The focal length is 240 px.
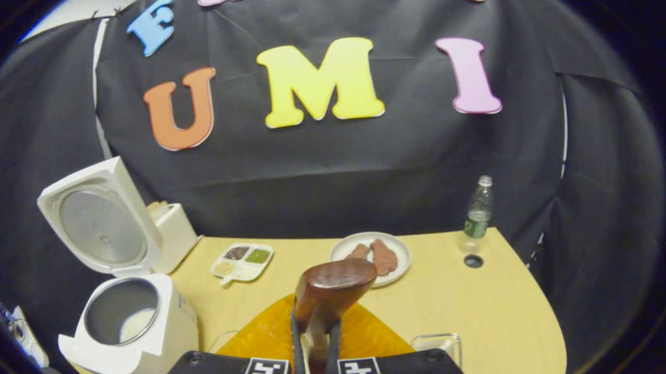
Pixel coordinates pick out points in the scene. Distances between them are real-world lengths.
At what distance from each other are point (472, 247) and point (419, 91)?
51.5 cm

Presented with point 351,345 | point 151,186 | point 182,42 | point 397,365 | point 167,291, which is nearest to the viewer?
point 397,365

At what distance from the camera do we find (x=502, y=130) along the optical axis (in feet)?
2.05

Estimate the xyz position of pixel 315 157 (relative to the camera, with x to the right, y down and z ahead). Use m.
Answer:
(-0.051, -0.100, 0.702)

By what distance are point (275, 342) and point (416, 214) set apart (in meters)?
0.72

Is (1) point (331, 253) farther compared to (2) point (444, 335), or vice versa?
(1) point (331, 253)

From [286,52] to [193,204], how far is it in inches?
26.73

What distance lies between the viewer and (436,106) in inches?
25.02

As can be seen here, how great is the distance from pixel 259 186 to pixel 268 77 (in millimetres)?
396

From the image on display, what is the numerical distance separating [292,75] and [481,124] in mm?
609

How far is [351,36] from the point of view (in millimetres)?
592

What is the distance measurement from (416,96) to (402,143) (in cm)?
17.3

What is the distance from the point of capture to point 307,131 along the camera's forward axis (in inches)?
26.86

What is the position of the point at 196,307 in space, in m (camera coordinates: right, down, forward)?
(-0.308, 0.312, 0.409)

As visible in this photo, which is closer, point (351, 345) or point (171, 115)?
point (351, 345)

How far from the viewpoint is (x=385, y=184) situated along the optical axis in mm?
711

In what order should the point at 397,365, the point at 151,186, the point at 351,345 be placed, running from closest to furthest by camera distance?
the point at 397,365
the point at 351,345
the point at 151,186

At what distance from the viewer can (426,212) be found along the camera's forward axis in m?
0.73

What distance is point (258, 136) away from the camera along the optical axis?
68.8 centimetres

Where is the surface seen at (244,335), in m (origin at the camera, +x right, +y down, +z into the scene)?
(-0.039, 0.076, 0.081)

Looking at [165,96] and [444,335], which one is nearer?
[444,335]

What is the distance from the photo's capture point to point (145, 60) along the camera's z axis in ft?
1.77

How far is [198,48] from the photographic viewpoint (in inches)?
22.84
